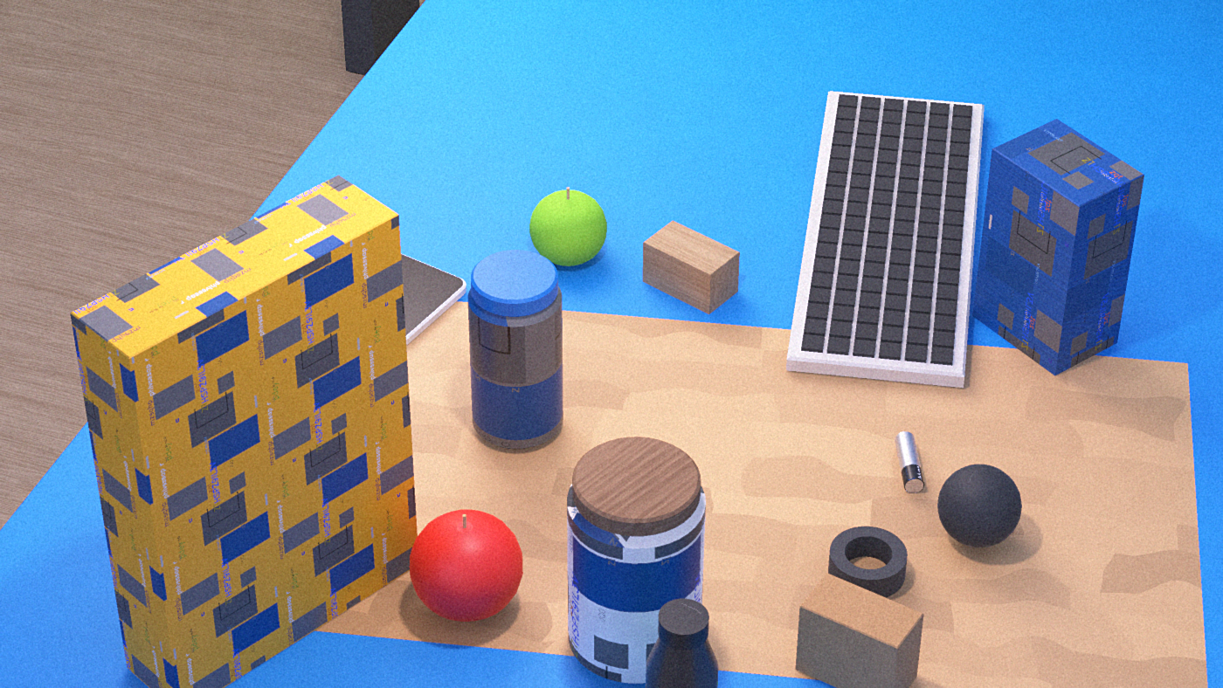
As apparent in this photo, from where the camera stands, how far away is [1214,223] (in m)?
2.083

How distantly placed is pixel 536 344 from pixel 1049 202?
1.244 feet

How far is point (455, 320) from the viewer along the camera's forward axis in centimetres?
198.3

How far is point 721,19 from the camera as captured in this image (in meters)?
2.315

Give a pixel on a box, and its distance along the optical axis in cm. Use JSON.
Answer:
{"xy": [857, 637], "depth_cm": 165.3}

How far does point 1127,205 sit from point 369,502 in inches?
23.09

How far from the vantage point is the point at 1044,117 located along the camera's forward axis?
2.198 metres

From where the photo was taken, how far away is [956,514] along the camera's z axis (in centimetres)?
176.3

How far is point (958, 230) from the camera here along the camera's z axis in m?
2.046

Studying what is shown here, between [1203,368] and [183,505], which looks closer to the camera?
[183,505]

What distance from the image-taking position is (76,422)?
3042 millimetres

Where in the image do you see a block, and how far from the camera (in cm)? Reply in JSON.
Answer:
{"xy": [690, 266], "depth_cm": 197.6}

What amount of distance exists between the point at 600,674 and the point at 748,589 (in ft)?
0.429

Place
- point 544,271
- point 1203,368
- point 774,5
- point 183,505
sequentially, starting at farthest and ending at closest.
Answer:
point 774,5, point 1203,368, point 544,271, point 183,505

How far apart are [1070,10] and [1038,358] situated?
1.642ft

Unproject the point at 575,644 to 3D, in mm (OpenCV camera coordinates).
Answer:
(-23, 194, 1696)

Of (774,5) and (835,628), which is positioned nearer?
(835,628)

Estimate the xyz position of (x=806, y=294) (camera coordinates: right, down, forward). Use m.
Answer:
(0.147, -0.037, 1.987)

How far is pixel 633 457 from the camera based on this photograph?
1646 mm
